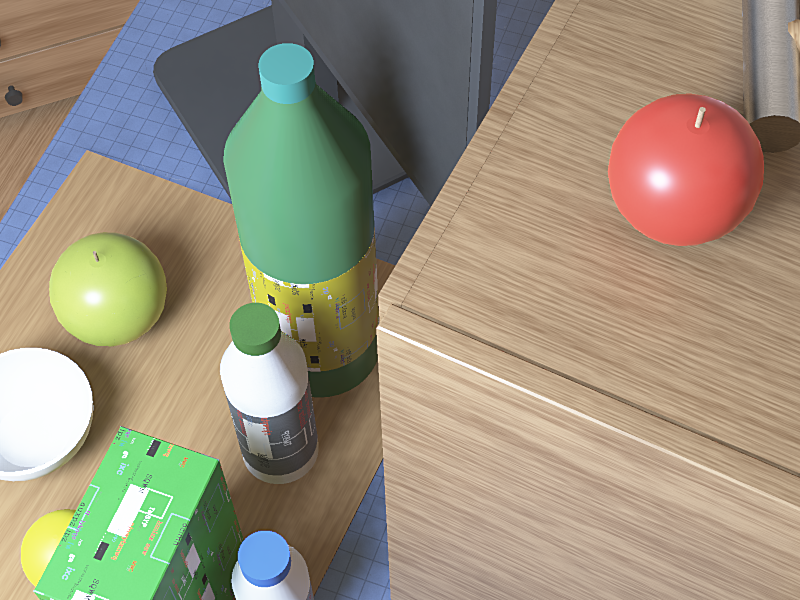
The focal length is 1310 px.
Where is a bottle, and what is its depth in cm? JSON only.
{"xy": [308, 218], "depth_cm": 76.6}
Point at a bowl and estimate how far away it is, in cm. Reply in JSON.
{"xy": [41, 412], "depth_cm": 95.0}
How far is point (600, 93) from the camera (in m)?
0.628
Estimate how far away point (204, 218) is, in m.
1.044
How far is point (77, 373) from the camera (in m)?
0.927
